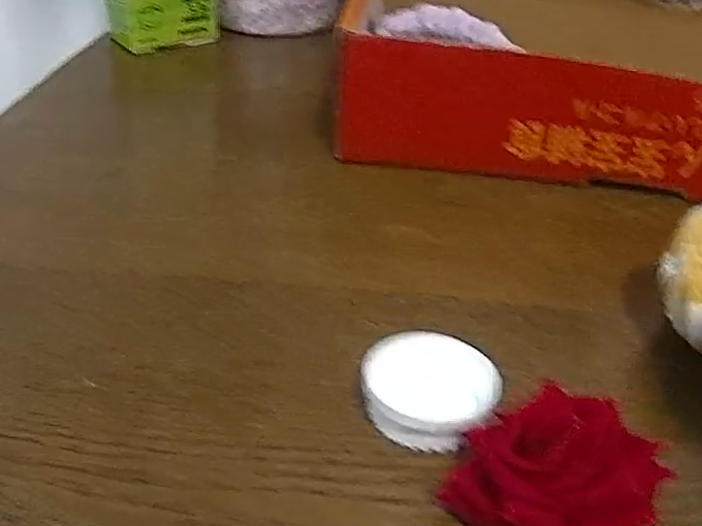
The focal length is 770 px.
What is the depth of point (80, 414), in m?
0.24
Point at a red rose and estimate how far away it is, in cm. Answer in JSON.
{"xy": [549, 480], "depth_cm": 18.7}
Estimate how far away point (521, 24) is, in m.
0.54
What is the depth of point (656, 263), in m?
0.33
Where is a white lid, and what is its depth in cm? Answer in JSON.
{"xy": [431, 382], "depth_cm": 23.3}
